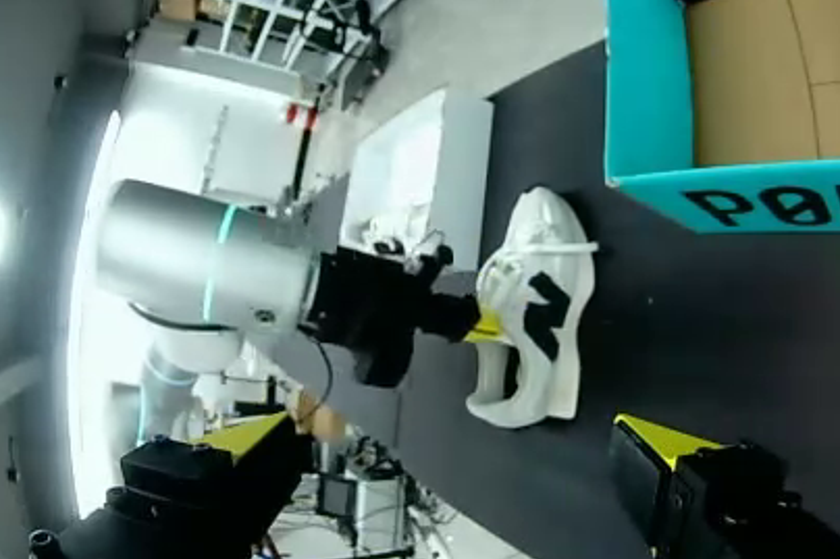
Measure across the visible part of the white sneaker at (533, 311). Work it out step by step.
True size ≈ 27.5 cm
Endpoints: (525, 424), (542, 188)
Size in pixels = √((542 - 525)² + (424 - 188)²) = 237 px
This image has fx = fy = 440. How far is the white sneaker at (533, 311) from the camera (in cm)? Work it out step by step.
Depth = focal length · true size / size in pixels = 440 · 27.5 / 237 = 51.1 cm
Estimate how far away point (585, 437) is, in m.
0.468
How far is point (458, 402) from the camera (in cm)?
67.9
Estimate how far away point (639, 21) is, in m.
0.348
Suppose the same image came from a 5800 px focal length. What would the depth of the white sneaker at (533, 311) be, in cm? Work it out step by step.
Depth = focal length · true size / size in pixels = 5800 · 27.5 / 237 = 673.0 cm
